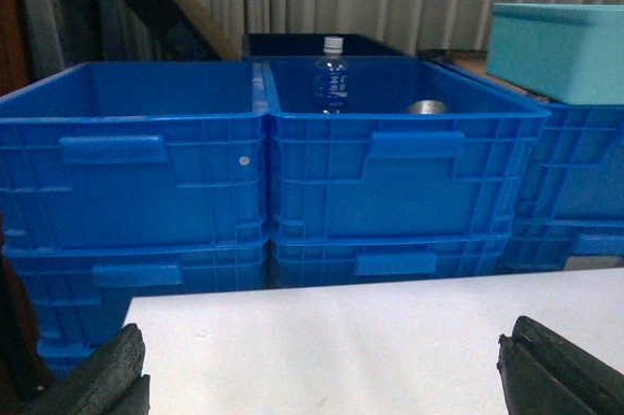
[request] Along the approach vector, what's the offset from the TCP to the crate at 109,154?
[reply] 13.6 in.
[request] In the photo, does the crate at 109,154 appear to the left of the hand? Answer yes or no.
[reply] Yes.
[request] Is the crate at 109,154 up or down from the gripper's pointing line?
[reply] Down.
